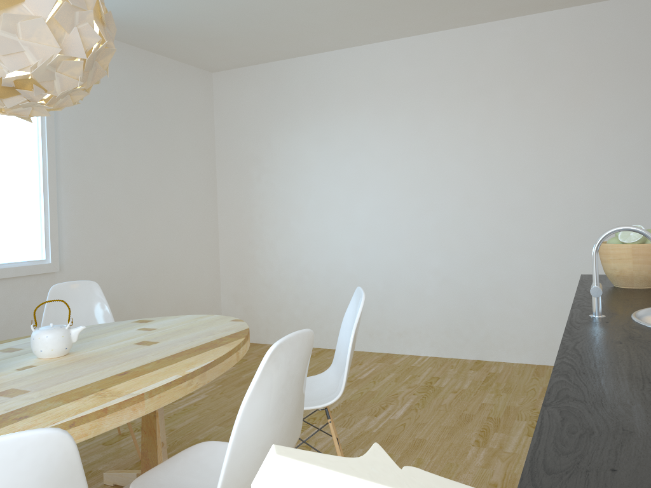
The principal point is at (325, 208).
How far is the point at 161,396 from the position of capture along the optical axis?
169 centimetres

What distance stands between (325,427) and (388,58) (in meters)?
3.07

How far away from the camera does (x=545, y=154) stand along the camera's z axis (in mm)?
4306

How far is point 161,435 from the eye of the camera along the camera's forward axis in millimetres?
2434

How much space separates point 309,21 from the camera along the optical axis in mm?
4294

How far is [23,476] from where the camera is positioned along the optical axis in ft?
2.88

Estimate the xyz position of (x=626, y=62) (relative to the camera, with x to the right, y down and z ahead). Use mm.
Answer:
(2172, -1053, 4060)

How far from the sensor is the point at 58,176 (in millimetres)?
4022

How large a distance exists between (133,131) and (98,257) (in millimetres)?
1092

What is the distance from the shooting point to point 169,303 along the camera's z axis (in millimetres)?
4982

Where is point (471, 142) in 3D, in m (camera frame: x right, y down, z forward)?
(1.18, -0.53, 4.55)

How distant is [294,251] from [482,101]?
7.01 feet

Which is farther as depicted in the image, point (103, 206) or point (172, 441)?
point (103, 206)

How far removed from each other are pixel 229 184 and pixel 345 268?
4.88ft

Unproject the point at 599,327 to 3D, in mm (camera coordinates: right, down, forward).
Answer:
(592, 258, 1217)

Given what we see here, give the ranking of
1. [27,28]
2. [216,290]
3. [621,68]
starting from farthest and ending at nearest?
[216,290], [621,68], [27,28]

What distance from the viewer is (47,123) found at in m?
3.91

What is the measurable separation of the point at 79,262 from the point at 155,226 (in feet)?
2.73

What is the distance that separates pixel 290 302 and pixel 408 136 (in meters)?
1.89

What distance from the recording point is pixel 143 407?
162 centimetres

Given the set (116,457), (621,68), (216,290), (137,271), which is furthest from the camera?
(216,290)

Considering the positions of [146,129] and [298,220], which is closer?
[146,129]

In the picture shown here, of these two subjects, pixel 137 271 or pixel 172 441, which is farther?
pixel 137 271
